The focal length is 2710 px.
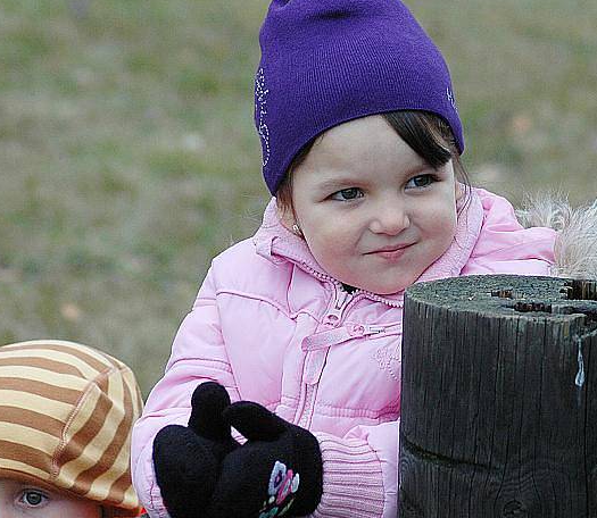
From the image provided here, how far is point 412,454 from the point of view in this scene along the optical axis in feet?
12.8

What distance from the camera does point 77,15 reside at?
17395 mm

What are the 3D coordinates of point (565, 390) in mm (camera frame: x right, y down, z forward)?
(353, 174, 3580)

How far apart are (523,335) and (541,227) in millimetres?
1446

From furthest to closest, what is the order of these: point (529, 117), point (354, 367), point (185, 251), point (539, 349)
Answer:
point (529, 117) → point (185, 251) → point (354, 367) → point (539, 349)

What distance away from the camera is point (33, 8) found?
17366 millimetres

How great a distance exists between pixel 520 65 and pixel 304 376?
12.9 m

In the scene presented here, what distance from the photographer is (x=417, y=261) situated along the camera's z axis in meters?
4.68

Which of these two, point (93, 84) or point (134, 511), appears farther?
point (93, 84)

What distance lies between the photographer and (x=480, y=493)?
3695 millimetres

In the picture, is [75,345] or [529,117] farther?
[529,117]

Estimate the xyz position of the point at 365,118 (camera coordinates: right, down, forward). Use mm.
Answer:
(114, -238, 4595)

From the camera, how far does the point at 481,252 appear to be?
16.0ft

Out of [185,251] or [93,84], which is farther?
[93,84]

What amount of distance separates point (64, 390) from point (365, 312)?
1419mm

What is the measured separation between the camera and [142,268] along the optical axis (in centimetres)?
1160

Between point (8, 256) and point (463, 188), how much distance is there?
6636 millimetres

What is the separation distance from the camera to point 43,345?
20.6 ft

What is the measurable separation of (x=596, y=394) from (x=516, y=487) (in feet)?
0.57

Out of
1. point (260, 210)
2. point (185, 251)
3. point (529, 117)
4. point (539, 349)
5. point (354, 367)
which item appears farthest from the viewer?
point (529, 117)

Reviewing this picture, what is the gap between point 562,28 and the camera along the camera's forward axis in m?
18.7

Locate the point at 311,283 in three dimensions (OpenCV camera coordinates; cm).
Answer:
(2, 4, 487)

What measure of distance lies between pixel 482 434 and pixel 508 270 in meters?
1.17
